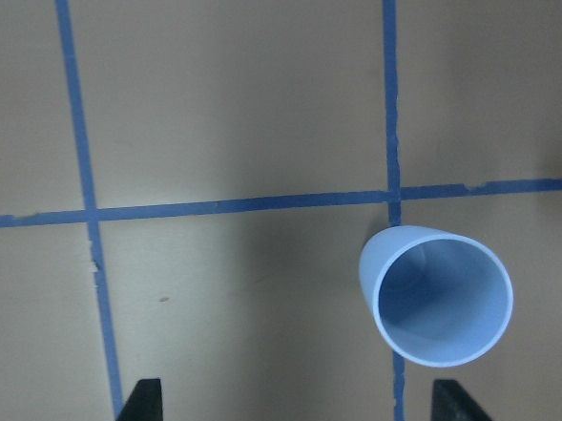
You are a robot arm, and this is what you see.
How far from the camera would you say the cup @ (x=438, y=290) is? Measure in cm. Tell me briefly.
The cup @ (x=438, y=290) sits 33 cm from the camera.
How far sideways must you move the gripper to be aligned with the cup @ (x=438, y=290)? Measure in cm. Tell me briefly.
The lateral offset of the cup @ (x=438, y=290) from the gripper fingertips is 12 cm right.
